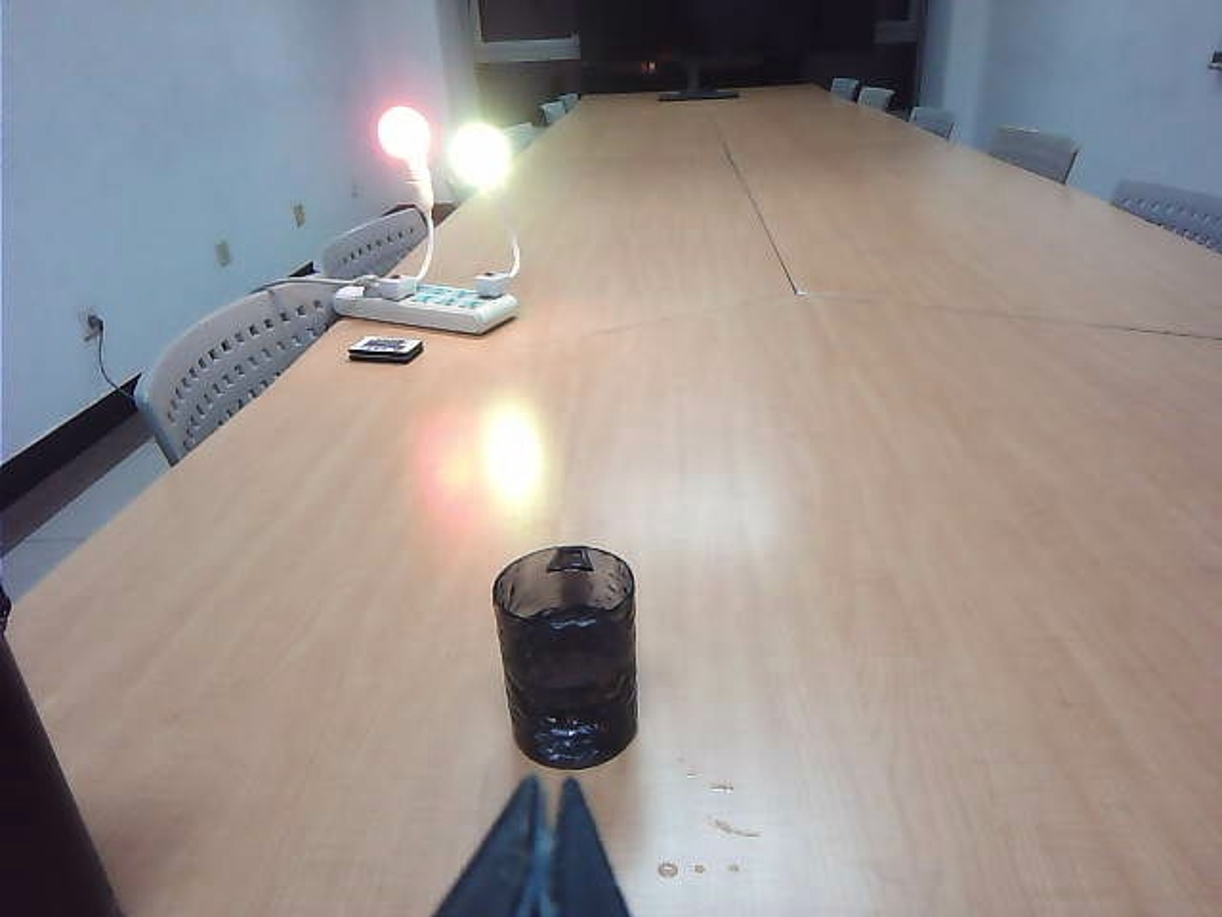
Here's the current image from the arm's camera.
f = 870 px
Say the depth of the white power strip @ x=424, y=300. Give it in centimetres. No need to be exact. roughly 126 centimetres
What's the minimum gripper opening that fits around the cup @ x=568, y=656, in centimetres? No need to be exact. roughly 7 centimetres
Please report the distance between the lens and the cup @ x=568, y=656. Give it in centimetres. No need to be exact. roughly 45 centimetres
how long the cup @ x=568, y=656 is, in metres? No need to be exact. roughly 0.12 metres
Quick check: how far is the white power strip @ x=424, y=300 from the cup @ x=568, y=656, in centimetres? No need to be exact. roughly 92 centimetres
